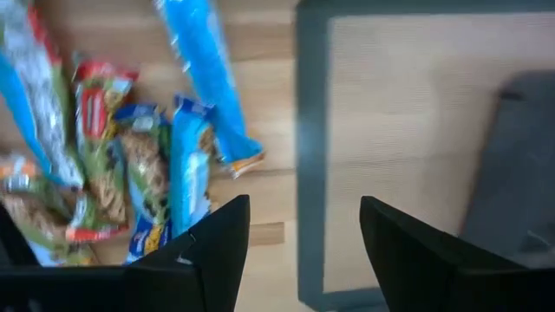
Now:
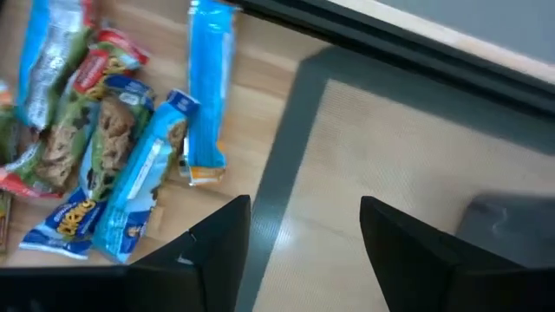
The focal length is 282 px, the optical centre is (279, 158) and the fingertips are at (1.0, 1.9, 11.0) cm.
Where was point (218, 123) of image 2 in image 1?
[240, 113]
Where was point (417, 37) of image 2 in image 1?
out of view
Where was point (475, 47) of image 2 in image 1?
out of view
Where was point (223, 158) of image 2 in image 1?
[258, 145]
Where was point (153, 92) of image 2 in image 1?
[160, 106]
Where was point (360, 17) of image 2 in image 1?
out of view
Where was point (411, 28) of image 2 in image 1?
out of view
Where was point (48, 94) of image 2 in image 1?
[65, 151]
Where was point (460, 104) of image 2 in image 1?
out of view
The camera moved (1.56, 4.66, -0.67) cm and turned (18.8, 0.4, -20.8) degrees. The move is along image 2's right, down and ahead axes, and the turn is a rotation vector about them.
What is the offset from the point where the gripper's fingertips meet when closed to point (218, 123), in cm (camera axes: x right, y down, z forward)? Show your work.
Same point in image 1: (240, 113)
Lens distortion: small
With the camera's turn undone = (240, 113) rotated by (-18.8, -0.4, 20.8) degrees = (240, 193)
Disparity in y = 193 - 123 = 70 px
Pixels from centre = 193 - 158 = 35 px
Depth = (focal length * move down - pixels from centre * move ahead) / disparity = (282 * 4.66 - 35 * (-0.67)) / 70 = (1314.12 - (-23.45)) / 70 = 1337.57 / 70 = 19.1 cm
Right of the camera = (x - centre x) * depth / focal length = (218 - 279) * 19.1 / 282 = -4.1 cm
Down from the camera = (y - centre y) * depth / focal length = (123 - 158) * 19.1 / 282 = -2.4 cm
From the fingertips = (right, down, depth) - fingertips = (-4.1, -2.4, 19.1) - (1.0, 1.9, 11.0) = (-5.1, -4.3, 8.1) cm
Would the fingertips close on that exact spot? no
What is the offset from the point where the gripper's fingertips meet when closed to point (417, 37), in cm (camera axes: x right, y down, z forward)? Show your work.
Same point in image 1: out of view, so can't triangulate
Estimated depth ≈ 20.1 cm
Right of the camera = (x - centre x) * depth / focal length = (417 - 279) * 20.1 / 282 = 9.8 cm
Down from the camera = (y - centre y) * depth / focal length = (37 - 158) * 20.1 / 282 = -8.6 cm
From the fingertips = (right, down, depth) - fingertips = (9.8, -8.6, 20.1) - (1.0, 1.9, 11.0) = (8.8, -10.5, 9.1) cm
Would the fingertips close on that exact spot? no
